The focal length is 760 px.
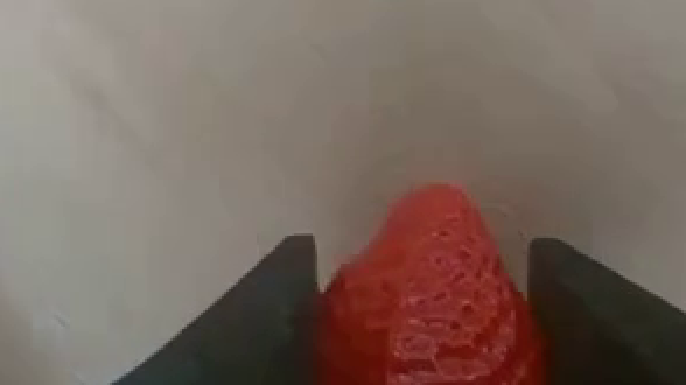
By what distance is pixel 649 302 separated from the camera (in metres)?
0.082

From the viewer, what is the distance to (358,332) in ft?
0.302

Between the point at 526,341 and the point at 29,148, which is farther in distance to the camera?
the point at 29,148

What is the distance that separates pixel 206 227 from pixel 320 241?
0.018m

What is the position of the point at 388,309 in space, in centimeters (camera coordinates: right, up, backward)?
(0.6, -1.4, -9.2)

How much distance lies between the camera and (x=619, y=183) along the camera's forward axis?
0.110 metres

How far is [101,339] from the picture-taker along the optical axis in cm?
12.8

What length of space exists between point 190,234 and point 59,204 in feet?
0.071

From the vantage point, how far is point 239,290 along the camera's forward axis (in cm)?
8.4

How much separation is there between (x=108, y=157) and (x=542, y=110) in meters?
0.067

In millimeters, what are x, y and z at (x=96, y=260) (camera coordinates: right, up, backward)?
(-40, -11, -124)

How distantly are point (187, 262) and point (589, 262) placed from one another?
62 mm

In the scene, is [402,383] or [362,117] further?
[362,117]

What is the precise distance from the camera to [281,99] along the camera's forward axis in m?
0.113

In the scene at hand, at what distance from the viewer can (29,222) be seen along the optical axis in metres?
0.124

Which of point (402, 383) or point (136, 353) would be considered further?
point (136, 353)

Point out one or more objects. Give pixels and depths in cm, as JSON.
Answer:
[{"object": "red strawberry", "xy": [428, 325], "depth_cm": 9.1}]

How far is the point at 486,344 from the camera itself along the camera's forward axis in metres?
0.091
